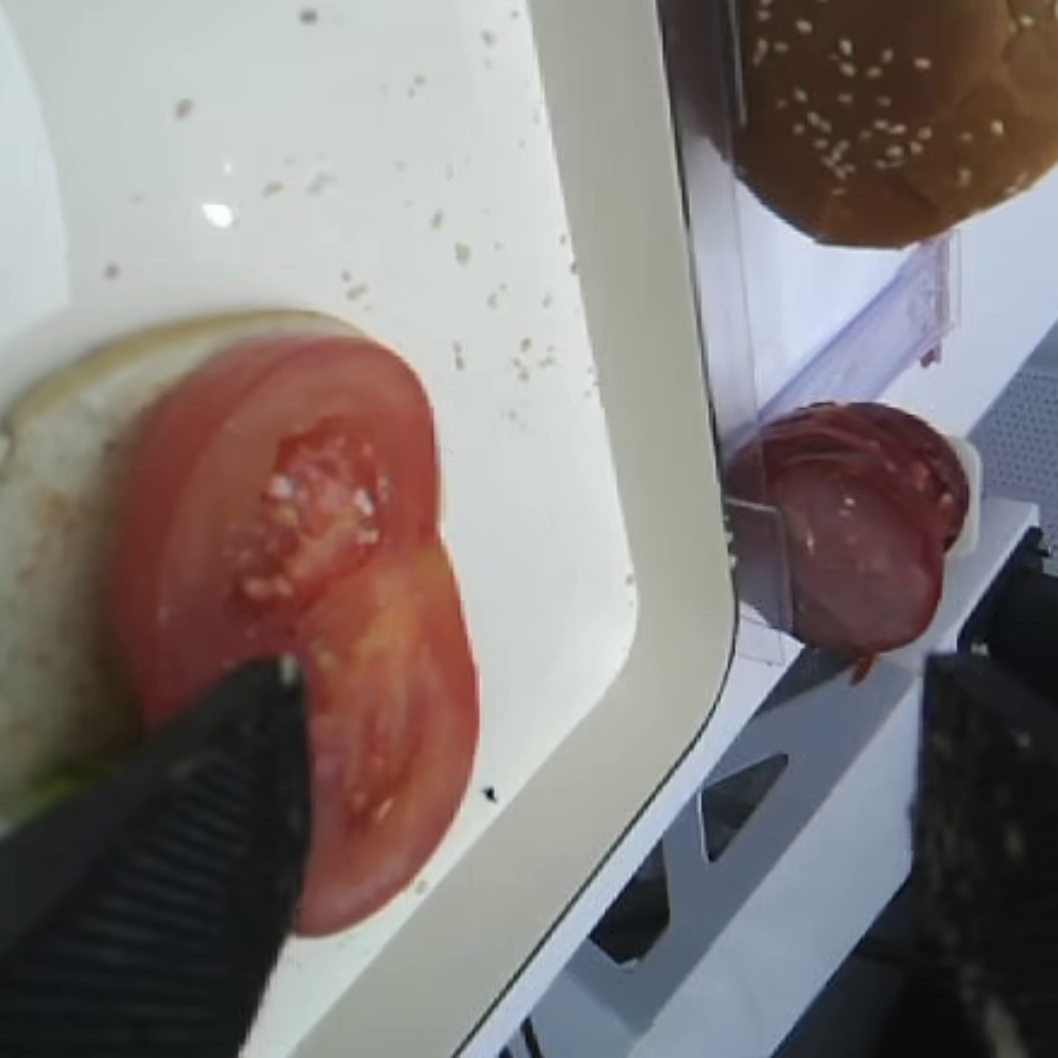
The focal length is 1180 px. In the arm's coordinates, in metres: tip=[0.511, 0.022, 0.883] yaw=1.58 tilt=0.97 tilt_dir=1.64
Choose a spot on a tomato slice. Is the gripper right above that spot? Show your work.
Tomato slice: pixel (290, 596)
Where the gripper would land: (209, 595)
Error right in the picture ≈ 0.013 m
Error up in the picture ≈ -0.005 m
Picture right, in the arm's axes = (cos(yaw), sin(yaw)) = (cos(1.58), sin(1.58)) = (-0.009, 1.000)
Picture up, in the arm's axes = (-sin(yaw), cos(yaw)) = (-1.000, -0.009)
Move = error right · picture right + error up · picture up = 0.013 · (-0.009, 1.000) + (-0.005) · (-1.000, -0.009) = (0.005, 0.013) m
Goal = tip + move = (0.511, 0.022) + (0.005, 0.013) = (0.516, 0.035) m
Length of the move = √(0.005² + 0.013²) = 0.014 m
Lined up (within 0.02 m)? 0.014 < 0.02, so yes
